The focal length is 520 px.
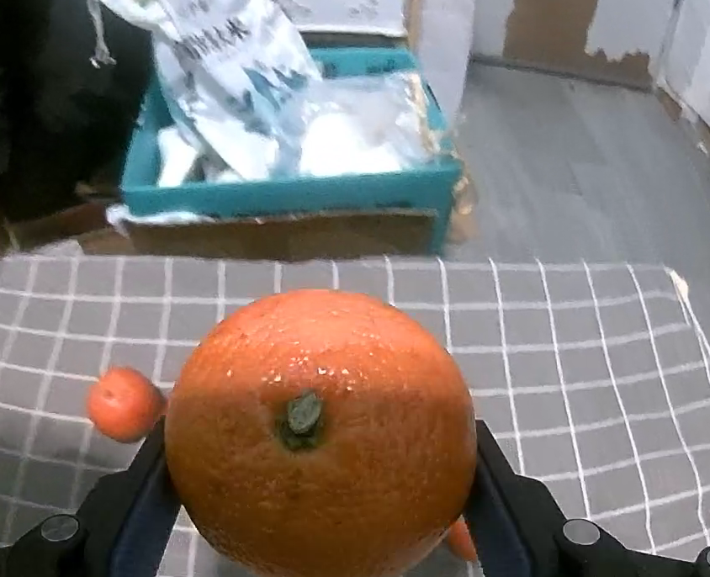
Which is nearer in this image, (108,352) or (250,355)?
(250,355)

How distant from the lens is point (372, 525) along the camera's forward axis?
0.256 feet

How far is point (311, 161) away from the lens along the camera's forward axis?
537 millimetres

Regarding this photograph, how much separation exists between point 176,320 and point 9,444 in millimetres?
152

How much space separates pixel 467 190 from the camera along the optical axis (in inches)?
21.58

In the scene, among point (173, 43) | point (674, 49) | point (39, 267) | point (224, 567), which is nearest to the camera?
point (224, 567)

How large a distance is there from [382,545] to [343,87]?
503mm

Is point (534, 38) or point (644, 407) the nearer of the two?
point (644, 407)

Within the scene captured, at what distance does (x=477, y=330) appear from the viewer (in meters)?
0.369

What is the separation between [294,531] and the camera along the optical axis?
0.077m

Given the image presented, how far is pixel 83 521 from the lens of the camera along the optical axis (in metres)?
0.072

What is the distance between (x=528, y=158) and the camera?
1.204 meters

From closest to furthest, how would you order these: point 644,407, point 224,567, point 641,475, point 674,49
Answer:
point 224,567
point 641,475
point 644,407
point 674,49

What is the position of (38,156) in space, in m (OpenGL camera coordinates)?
(-0.507, 0.217, -0.707)

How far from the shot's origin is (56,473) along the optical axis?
0.281 meters

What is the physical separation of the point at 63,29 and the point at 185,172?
27.1cm

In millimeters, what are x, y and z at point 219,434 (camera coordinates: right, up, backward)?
(-23, -24, -82)

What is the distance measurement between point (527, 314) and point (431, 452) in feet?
1.030

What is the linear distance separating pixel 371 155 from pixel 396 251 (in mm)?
117

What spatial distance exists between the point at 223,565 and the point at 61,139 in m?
0.649

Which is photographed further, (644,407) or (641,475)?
(644,407)

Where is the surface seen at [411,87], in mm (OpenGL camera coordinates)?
(56, 192, -469)

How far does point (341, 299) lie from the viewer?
99 millimetres
